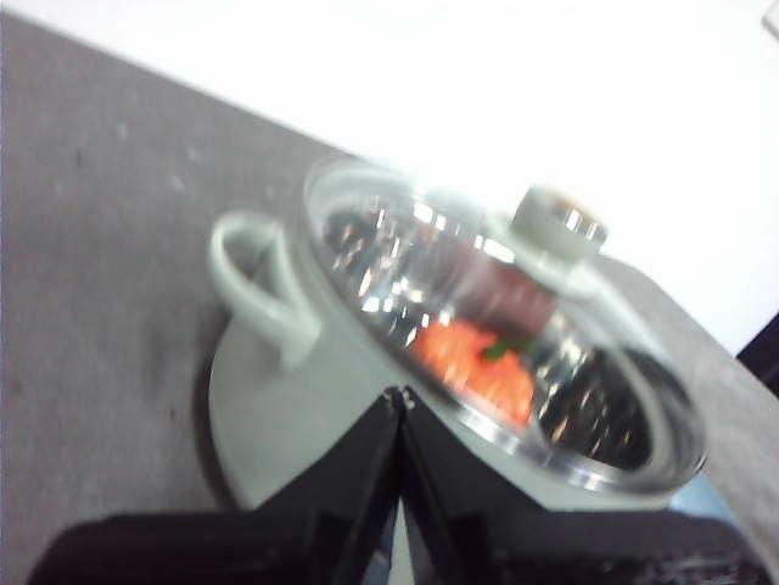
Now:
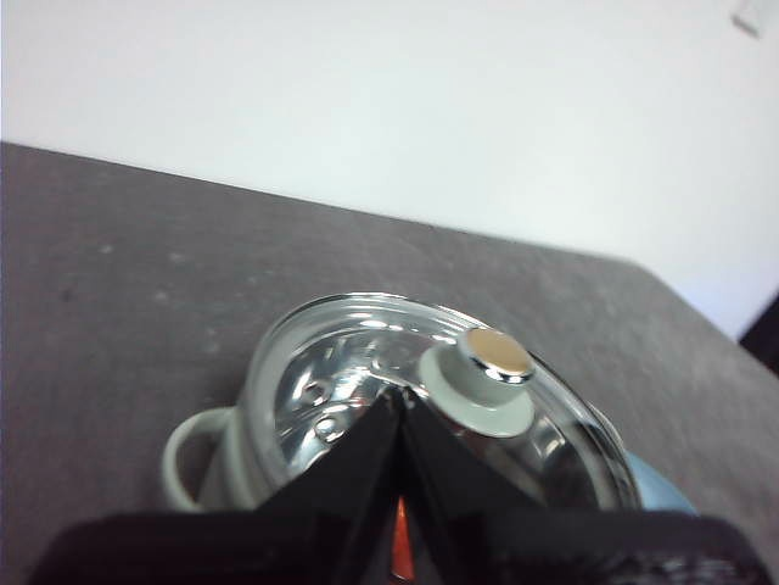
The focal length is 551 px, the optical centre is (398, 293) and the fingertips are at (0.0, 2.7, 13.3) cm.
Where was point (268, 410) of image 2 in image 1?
[321, 229]
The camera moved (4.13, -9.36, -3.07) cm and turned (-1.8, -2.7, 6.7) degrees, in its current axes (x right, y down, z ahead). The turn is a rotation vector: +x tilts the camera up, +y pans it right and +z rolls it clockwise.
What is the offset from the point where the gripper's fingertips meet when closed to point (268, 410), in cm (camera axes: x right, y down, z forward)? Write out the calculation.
Match in image 1: (321, 229)
Lens distortion: small
Corrected for the turn = (321, 229) rotated by (1.8, 2.7, -6.7) degrees = (339, 220)
Disparity in y = 220 - 410 = -190 px
Pixels from centre = 220 - 293 = -73 px
Depth = (focal length * move down - pixels from centre * move ahead) / disparity = (551 * (-9.36) - (-73) * (-3.07)) / (-190) = (-5157.36 - 224.11) / (-190) = -5381.47 / (-190) = 28.3 cm
Right of the camera = (x - centre x) * depth / focal length = (268 - 398) * 28.3 / 551 = -6.7 cm
Down from the camera = (y - centre y) * depth / focal length = (410 - 293) * 28.3 / 551 = 6.0 cm
From the fingertips = (right, down, depth) - fingertips = (-6.7, 6.0, 28.3) - (0.0, 2.7, 13.3) = (-6.7, 3.3, 15.0) cm
Would closing now pinch that exact spot? no
